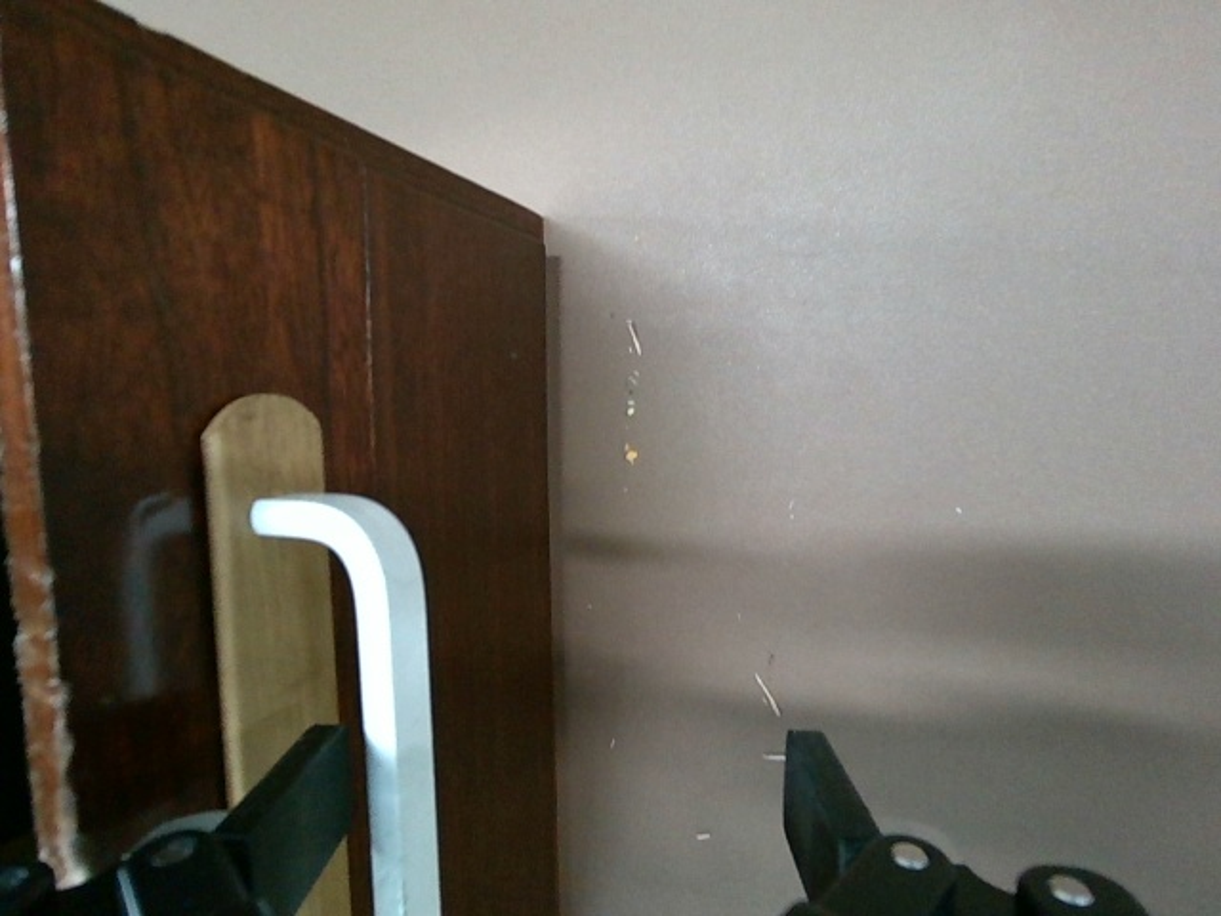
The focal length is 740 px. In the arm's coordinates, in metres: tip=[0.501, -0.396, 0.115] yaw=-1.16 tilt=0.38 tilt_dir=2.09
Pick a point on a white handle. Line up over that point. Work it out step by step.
White handle: pixel (374, 548)
Going straight down, the gripper lands at: (710, 590)
Offset right in the picture ≈ -0.025 m
Offset up in the picture ≈ 0.050 m
Picture right, in the arm's axes = (cos(yaw), sin(yaw)) = (cos(-1.16), sin(-1.16)) = (0.399, -0.917)
Picture up, in the arm's axes = (-sin(yaw), cos(yaw)) = (0.917, 0.399)
Move = offset right × picture right + offset up × picture up = -0.025 × (0.399, -0.917) + 0.050 × (0.917, 0.399) = (0.036, 0.043) m
Target = tip + move = (0.501, -0.396) + (0.036, 0.043) = (0.537, -0.353) m
Distance to move = √(0.036² + 0.043²) = 0.056 m
Lined up before the move (within 0.02 m)? 0.056 ≥ 0.02, so no
